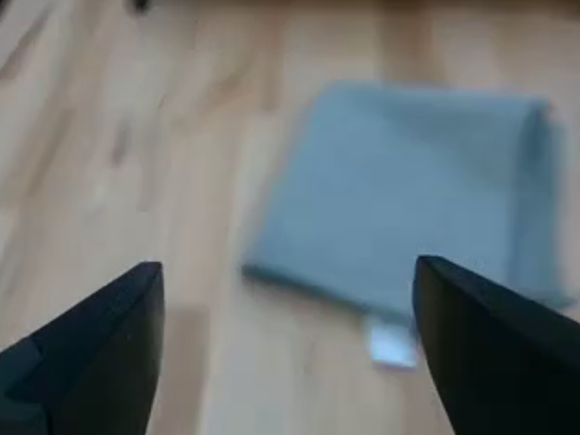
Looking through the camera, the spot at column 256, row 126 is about 404 mm away.
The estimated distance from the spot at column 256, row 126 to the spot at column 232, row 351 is 160 mm.
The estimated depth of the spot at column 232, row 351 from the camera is 313 mm.
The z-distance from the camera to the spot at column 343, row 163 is 363 mm.
